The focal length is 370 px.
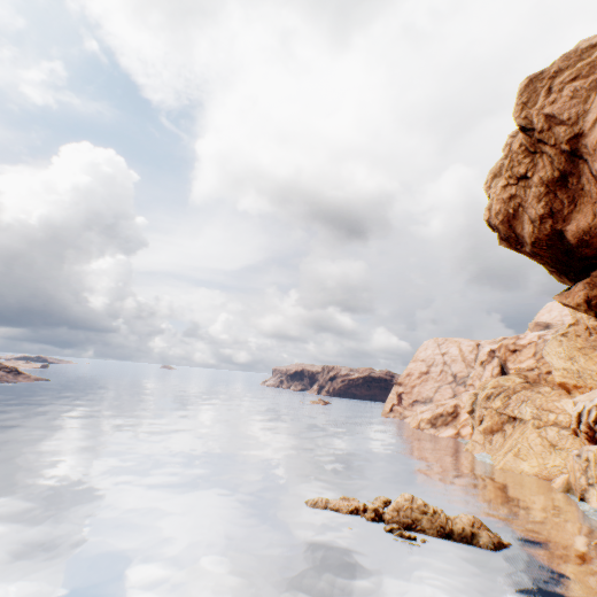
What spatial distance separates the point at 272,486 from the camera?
42938 mm

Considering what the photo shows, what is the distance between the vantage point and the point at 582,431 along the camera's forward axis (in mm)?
57699

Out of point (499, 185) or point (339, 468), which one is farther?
point (339, 468)

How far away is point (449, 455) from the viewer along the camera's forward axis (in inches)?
2786

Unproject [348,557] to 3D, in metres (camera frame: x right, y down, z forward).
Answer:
(3.53, 19.05, 28.74)

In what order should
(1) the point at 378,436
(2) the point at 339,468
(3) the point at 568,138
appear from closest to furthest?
(3) the point at 568,138, (2) the point at 339,468, (1) the point at 378,436

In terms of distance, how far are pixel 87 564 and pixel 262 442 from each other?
4292cm

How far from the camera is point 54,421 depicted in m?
64.8

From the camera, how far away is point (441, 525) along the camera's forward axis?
34.2 meters

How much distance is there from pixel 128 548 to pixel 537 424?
67.3 metres

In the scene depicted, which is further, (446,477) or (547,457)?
(547,457)

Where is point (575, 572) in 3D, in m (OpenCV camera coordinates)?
(20.94, 20.72, 30.78)

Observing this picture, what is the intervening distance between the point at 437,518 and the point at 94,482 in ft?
110

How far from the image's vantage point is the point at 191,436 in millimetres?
64024

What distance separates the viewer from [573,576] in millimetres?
29984

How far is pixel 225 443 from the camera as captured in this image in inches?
2427

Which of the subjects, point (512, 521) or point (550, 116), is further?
point (512, 521)

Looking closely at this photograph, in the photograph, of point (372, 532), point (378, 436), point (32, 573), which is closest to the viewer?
point (32, 573)

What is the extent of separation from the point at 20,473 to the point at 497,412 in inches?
3056

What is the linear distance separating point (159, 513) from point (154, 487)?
6740 millimetres

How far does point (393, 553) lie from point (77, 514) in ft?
83.9

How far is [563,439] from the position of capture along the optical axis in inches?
2492

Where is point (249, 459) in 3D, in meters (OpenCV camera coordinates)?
(-7.17, 22.59, 53.03)
